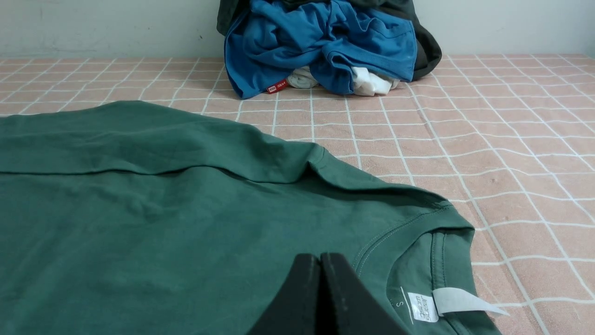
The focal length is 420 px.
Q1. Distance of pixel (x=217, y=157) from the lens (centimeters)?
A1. Pixel (x=217, y=157) sits about 42.8 centimeters away.

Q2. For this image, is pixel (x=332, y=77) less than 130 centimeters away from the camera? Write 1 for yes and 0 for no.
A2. 1

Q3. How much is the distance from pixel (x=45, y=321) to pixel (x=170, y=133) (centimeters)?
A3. Somewhere around 22.5 centimeters.

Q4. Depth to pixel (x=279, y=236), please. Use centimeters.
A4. Its depth is about 34.9 centimeters.

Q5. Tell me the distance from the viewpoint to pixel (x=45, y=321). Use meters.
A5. Its depth is about 0.281 meters.

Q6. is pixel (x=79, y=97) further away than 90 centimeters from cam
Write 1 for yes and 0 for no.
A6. 0

